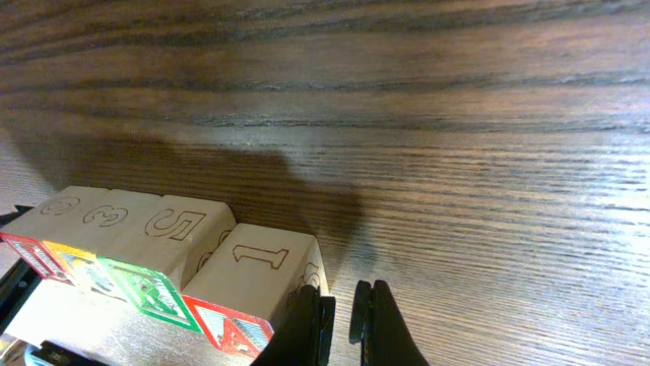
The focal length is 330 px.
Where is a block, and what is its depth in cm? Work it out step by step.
Location: (265, 262)
Opposite edges: (203, 329), (310, 235)
Size in pixels = sqrt((310 - 203)**2 + (329 - 235)**2) = 142 px
Physical size ~ 4.1 cm
Depth = focal length * physical size / size in pixels = 330 * 4.1 / 142 = 9.5 cm
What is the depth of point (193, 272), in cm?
9.5
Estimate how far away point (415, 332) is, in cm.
11.3
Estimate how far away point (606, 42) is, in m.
0.050
